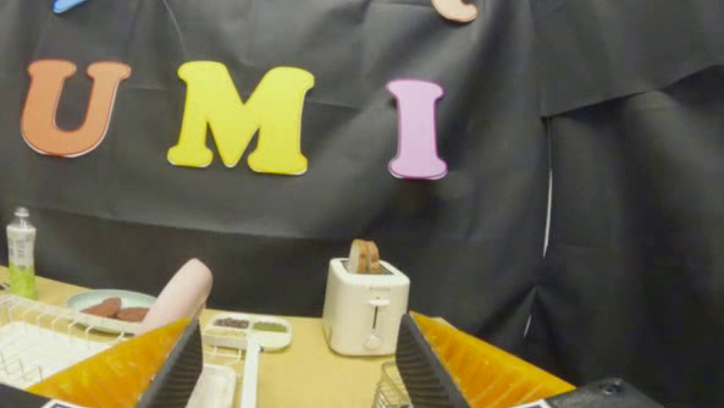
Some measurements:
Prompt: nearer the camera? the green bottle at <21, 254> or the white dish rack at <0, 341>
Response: The white dish rack

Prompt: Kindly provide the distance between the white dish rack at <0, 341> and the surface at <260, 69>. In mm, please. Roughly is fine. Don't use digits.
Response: Nine hundred two millimetres

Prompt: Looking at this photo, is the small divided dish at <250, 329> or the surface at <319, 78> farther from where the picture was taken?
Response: The surface at <319, 78>

